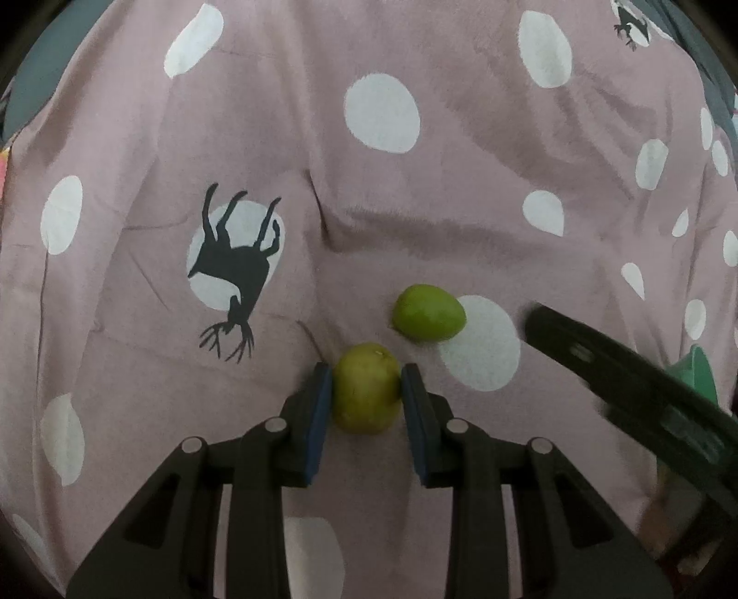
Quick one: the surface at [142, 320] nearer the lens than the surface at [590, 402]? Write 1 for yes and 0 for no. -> 1
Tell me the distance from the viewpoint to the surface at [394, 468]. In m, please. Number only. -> 0.129
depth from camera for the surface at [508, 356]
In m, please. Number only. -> 0.176
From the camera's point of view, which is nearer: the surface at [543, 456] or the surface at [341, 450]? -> surface at [543, 456]
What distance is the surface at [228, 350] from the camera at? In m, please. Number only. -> 0.140
